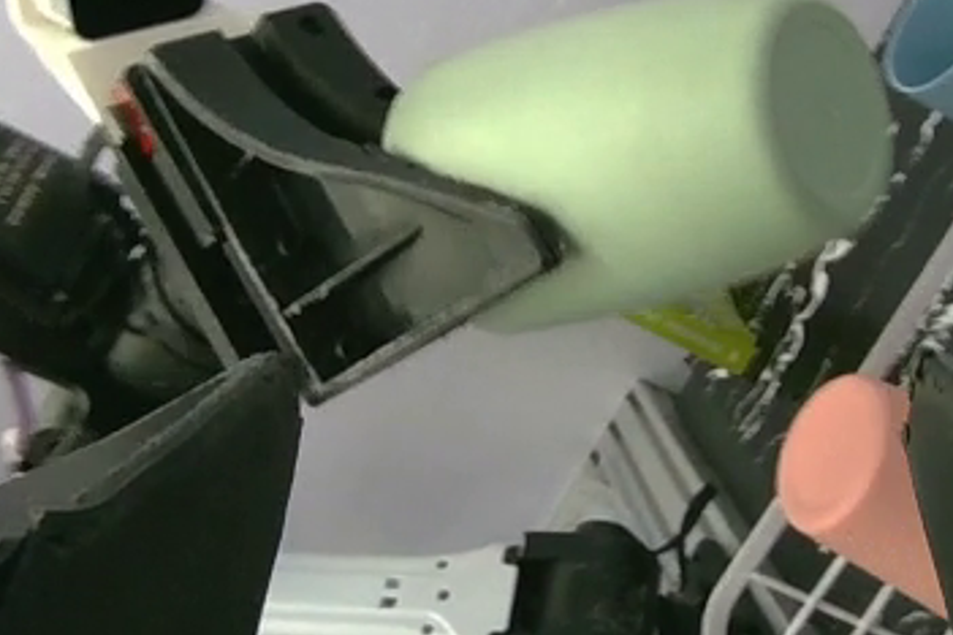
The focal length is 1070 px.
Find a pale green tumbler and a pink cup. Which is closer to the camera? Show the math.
Pale green tumbler: at (701, 134), depth ≈ 20.4 cm
Pink cup: at (848, 492), depth ≈ 36.2 cm
Compare the depths: 20.4 < 36.2
Closer: pale green tumbler
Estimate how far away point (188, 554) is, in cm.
11.1
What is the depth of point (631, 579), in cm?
53.0
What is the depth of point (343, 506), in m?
0.848
